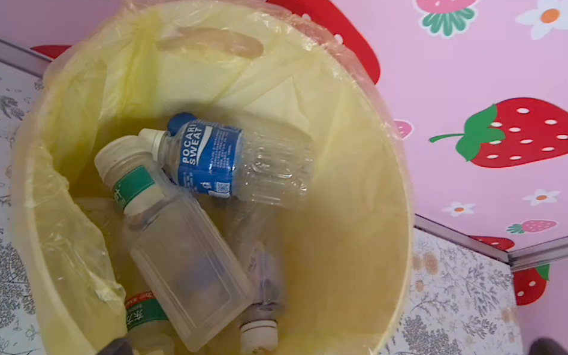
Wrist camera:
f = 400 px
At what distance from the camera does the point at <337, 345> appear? Approximately 11.0 inches.
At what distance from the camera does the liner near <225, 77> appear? Approximately 15.0 inches.
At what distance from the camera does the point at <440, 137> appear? Approximately 23.0 inches.
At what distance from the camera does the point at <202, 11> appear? Approximately 11.7 inches.
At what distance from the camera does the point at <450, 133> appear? Approximately 22.5 inches.
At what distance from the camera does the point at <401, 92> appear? Approximately 20.3 inches.
